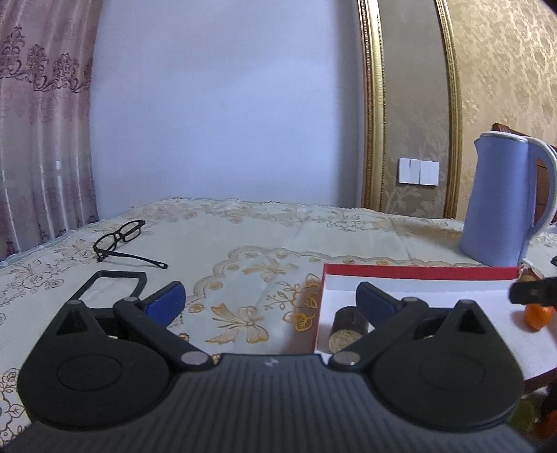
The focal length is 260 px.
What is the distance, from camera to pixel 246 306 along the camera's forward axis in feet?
0.908

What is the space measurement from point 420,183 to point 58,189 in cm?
152.9

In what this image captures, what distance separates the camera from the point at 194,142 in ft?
3.234

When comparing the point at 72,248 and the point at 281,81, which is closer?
the point at 72,248

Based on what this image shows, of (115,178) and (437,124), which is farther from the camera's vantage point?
(115,178)

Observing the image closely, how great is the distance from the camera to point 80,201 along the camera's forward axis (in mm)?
1041

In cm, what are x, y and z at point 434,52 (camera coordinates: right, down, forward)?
(63.8, -65.0, 69.5)

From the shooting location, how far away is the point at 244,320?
254 millimetres

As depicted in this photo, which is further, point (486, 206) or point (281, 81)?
point (281, 81)

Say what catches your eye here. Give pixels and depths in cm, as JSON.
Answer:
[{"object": "bench", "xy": [243, 244], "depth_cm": 45.4}]

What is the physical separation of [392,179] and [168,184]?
894 millimetres

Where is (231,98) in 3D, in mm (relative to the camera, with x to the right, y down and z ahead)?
(-152, -476, 925)

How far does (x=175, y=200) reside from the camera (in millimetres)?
780

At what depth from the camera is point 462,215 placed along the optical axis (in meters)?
0.883

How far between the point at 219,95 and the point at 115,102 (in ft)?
1.727

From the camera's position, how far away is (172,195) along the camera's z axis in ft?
3.460

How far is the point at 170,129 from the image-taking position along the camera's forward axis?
97.7 cm

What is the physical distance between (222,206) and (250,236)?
0.784 feet
